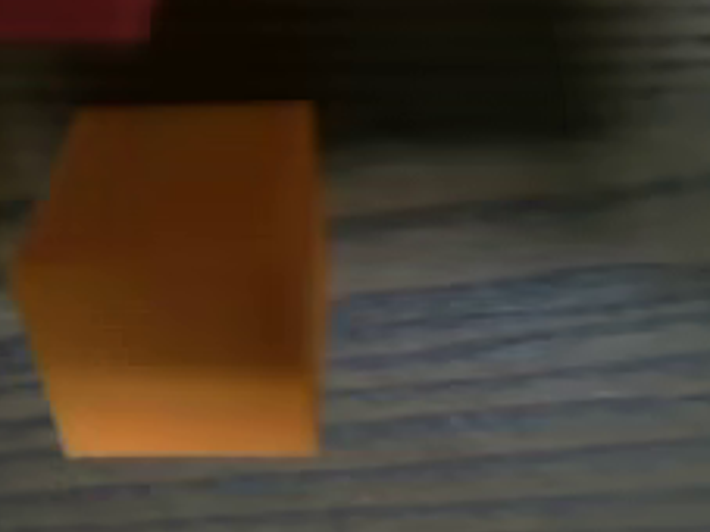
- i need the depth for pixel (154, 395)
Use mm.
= 96
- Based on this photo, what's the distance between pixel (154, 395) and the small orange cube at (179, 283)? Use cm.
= 1.3
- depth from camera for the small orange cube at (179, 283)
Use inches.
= 3.5
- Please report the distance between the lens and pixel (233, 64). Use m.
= 0.103
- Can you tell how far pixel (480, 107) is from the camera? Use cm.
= 10.6
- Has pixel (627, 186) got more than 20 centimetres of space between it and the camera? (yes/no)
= No
